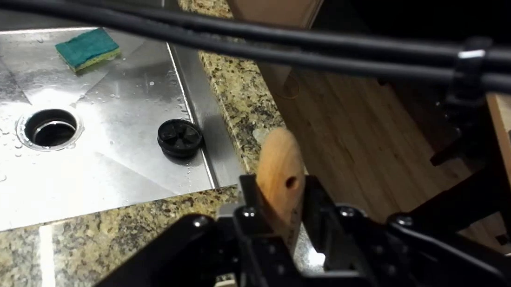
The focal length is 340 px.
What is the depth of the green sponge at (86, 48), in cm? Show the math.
Real size ≈ 11.2 cm
Edge pixels: (63, 58), (112, 39)
Size in the image = √((112 − 63)² + (58 − 39)²) = 53 px
Depth = focal length × real size / size in the image = 340 × 11.2 / 53 = 71.8 cm
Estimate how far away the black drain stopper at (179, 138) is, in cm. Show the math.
Real size ≈ 8.4 cm
Edge pixels: (157, 138), (202, 138)
Size in the image = 202 − 157 = 45 px
Depth = focal length × real size / size in the image = 340 × 8.4 / 45 = 63.5 cm
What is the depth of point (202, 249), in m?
0.119
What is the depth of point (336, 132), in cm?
170.7
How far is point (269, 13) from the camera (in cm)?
120.0
